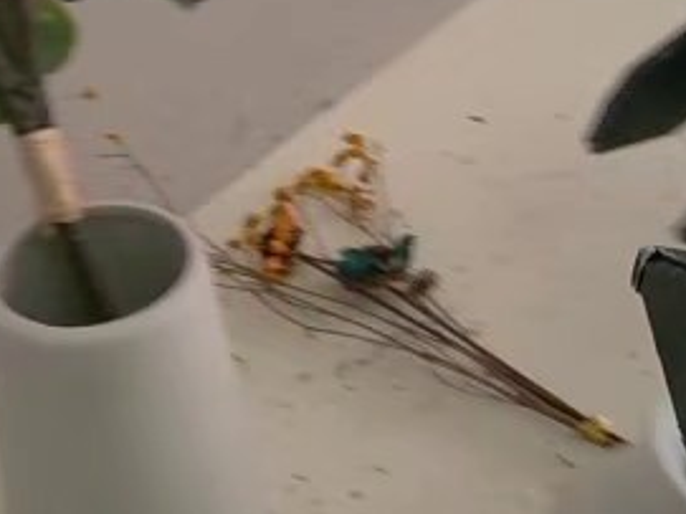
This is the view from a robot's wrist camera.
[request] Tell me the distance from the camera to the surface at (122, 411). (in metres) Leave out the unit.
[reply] 0.226
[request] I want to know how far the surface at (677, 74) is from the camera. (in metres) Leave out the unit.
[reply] 0.352
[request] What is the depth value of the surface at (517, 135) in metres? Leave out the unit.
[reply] 0.557
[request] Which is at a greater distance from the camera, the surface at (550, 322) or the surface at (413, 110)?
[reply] surface at (413, 110)
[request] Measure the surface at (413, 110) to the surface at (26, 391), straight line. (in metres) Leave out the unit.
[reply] 0.388
